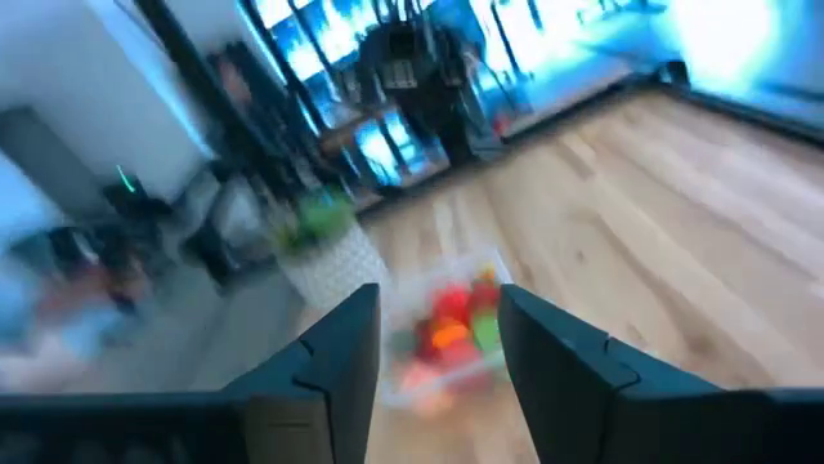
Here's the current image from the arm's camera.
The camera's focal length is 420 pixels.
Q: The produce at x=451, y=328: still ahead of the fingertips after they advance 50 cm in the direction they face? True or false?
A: False
